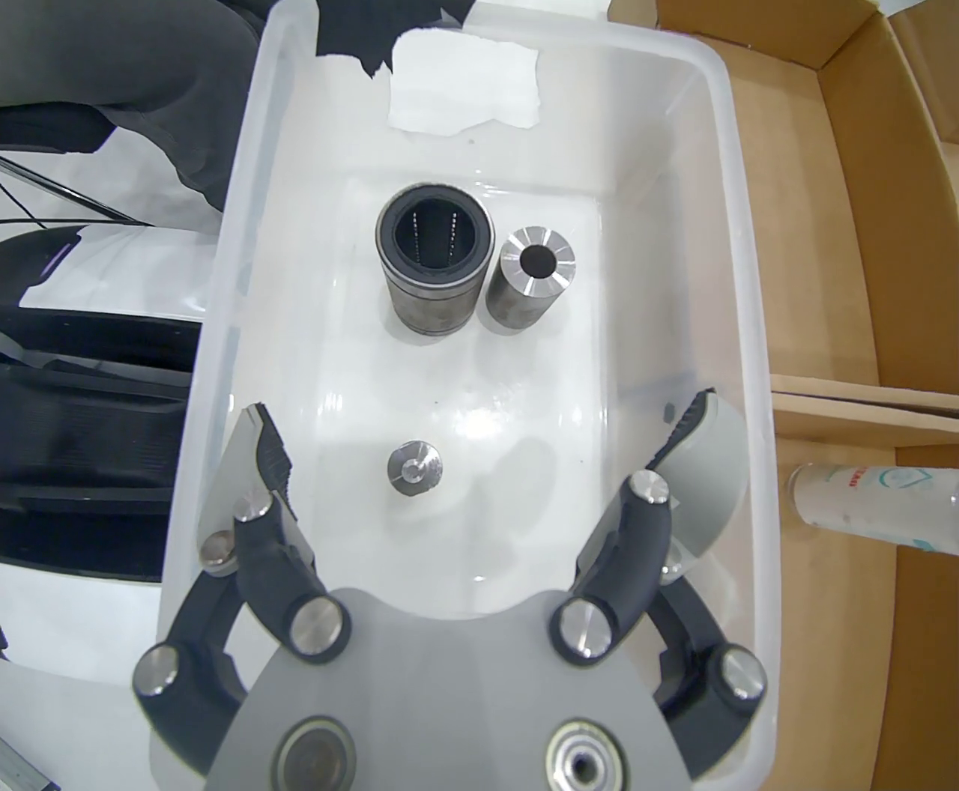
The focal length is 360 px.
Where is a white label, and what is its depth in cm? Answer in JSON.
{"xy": [463, 86], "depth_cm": 17.2}
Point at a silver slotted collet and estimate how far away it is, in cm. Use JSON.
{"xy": [530, 276], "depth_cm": 17.5}
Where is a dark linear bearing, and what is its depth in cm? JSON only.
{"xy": [434, 255], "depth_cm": 18.5}
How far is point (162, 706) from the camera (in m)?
0.06
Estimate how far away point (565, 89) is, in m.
0.17
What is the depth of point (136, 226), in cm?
46.3
